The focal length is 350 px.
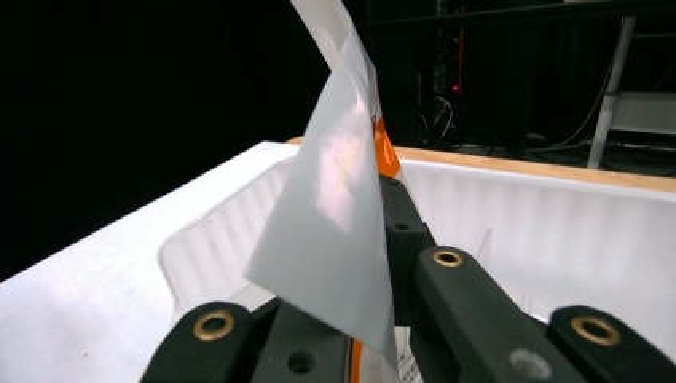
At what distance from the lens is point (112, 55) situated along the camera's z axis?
87.8cm

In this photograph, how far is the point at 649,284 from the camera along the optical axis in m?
0.159

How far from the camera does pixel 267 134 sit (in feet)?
4.470

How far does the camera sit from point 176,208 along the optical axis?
412mm

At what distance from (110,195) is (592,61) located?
1.935 m

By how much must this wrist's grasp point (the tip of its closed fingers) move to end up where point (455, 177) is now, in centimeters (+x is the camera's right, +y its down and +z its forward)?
(5.8, -1.6, 8.4)

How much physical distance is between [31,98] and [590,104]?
2.019 meters

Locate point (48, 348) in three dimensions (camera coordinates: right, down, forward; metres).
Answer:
(-0.211, 0.114, 0.252)

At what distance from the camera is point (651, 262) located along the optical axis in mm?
156

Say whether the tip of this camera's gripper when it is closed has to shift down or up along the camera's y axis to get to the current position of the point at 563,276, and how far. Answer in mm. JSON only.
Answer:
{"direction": "down", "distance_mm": 36}

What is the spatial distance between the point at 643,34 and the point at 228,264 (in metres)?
1.543

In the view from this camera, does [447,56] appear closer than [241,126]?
No

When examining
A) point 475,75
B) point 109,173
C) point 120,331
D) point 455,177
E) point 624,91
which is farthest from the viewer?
point 475,75

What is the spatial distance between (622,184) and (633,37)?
3.951 feet

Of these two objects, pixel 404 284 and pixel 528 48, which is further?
pixel 528 48

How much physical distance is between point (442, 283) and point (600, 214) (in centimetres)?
14.5

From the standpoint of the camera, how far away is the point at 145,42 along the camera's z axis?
94.0cm

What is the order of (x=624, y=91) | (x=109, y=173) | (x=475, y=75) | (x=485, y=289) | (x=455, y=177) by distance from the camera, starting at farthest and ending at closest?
(x=475, y=75) > (x=624, y=91) > (x=109, y=173) > (x=455, y=177) > (x=485, y=289)

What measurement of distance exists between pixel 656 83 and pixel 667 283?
1536mm

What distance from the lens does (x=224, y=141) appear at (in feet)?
3.959

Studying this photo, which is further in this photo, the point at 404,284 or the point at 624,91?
the point at 624,91

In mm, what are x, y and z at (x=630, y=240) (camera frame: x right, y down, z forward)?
(137, 22, 160)

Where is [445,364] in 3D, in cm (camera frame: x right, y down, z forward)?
(2.1, 3.3, 6.5)

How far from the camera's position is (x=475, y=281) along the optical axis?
0.066 metres

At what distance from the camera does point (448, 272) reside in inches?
2.73

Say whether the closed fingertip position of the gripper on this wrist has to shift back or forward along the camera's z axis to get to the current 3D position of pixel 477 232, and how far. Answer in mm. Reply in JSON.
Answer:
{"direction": "forward", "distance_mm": 86}

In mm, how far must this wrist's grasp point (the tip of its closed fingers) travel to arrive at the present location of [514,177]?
113
